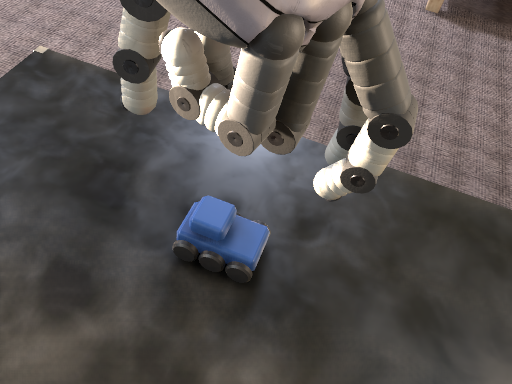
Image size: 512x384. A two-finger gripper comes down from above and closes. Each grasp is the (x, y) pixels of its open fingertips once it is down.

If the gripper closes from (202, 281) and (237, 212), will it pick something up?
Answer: Yes

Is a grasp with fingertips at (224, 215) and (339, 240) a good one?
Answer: No

